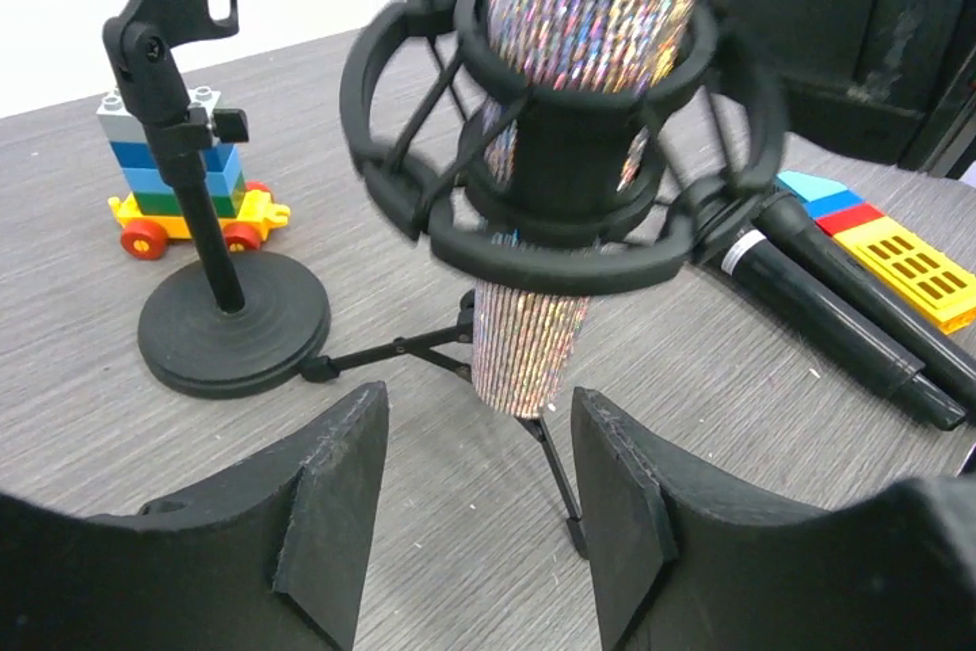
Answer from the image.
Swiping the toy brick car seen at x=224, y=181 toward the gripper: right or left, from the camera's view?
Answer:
right
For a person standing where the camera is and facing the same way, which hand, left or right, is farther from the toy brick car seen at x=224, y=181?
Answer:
right
